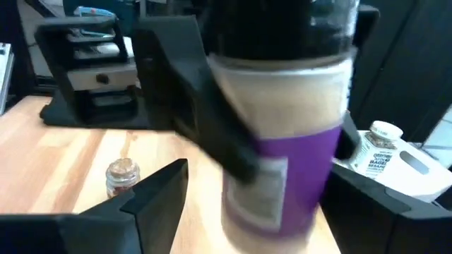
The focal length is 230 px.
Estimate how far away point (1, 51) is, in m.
0.431
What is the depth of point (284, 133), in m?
0.065
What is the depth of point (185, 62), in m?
0.093
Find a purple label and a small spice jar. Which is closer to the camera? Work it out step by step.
Purple label: pixel (270, 207), depth ~ 7.8 cm
Small spice jar: pixel (123, 170), depth ~ 26.6 cm
Depths: 7.8 < 26.6
Closer: purple label
